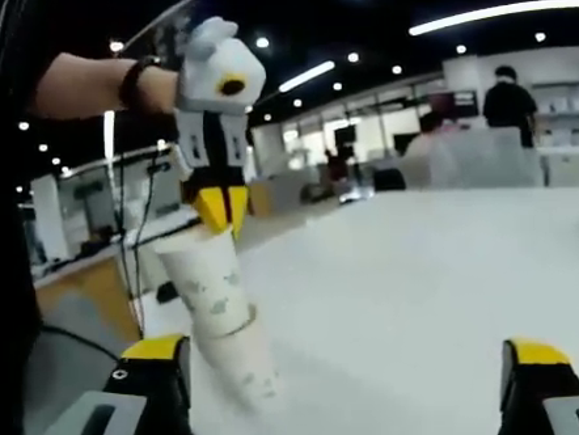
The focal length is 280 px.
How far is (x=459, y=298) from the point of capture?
33.6cm

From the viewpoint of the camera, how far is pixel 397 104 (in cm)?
515.7

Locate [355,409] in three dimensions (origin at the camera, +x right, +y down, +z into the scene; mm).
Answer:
(55, 185, 216)

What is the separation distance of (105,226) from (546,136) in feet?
28.977

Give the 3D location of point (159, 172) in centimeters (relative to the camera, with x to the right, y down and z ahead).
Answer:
(-298.0, -99.5, 574.6)

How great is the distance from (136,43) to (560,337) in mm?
1309

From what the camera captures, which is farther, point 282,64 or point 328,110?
point 328,110

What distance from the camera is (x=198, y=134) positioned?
24.3cm

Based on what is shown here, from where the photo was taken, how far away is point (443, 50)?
3857 millimetres

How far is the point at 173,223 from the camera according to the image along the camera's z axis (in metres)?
0.799

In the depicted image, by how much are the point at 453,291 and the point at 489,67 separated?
527.1 centimetres

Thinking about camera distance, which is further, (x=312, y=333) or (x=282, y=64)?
(x=282, y=64)

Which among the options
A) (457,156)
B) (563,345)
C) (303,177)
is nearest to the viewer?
(563,345)

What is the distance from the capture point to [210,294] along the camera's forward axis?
8.25 inches

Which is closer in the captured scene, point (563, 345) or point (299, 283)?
point (563, 345)

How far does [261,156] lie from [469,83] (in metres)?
4.434

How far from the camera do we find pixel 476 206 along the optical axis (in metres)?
0.745

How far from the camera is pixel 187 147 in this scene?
23.5 centimetres

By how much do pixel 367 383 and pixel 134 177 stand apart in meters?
6.430

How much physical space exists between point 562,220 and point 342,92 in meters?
5.799

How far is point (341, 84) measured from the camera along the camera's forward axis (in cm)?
549.6

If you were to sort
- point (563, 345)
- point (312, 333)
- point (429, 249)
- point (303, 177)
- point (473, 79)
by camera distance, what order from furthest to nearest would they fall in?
1. point (303, 177)
2. point (473, 79)
3. point (429, 249)
4. point (312, 333)
5. point (563, 345)

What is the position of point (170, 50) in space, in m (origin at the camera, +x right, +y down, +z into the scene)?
(-0.408, -0.524, 0.719)
